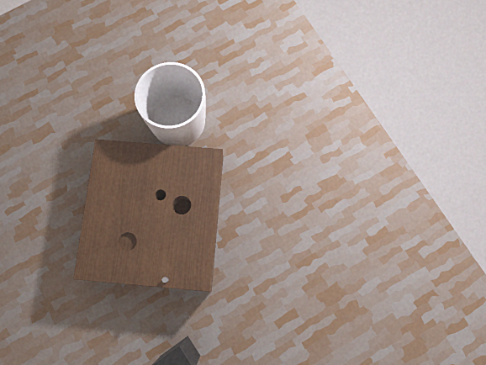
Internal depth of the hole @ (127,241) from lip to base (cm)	0.5
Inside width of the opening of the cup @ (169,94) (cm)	8.2
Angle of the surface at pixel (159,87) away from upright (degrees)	3
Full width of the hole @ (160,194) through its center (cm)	1.4
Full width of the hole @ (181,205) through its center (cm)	2.4
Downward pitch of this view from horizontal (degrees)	78
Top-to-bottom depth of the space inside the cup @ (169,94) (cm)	9.7
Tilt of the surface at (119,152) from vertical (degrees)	90
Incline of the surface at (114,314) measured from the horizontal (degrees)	0
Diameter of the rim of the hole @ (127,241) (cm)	2.3
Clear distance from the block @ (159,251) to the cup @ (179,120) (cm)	0.9
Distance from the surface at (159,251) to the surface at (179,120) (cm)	19.7
